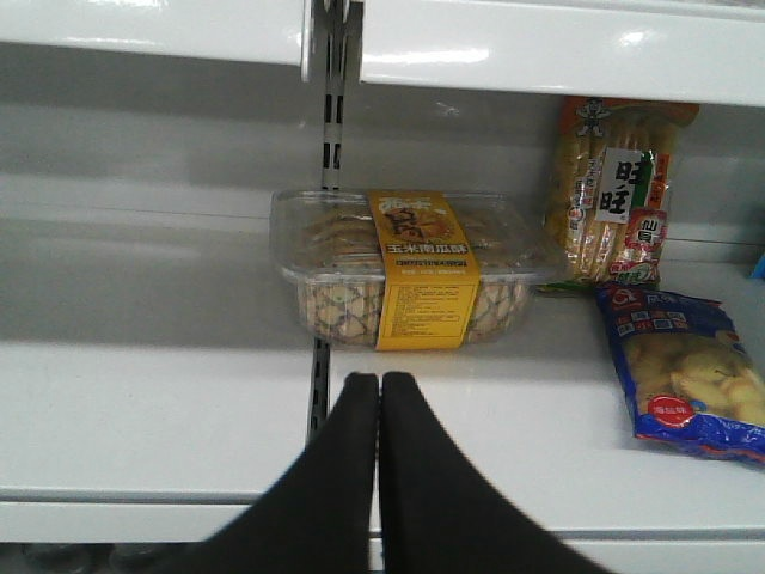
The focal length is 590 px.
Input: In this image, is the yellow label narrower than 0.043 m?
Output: no
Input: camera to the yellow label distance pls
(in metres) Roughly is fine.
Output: 0.45
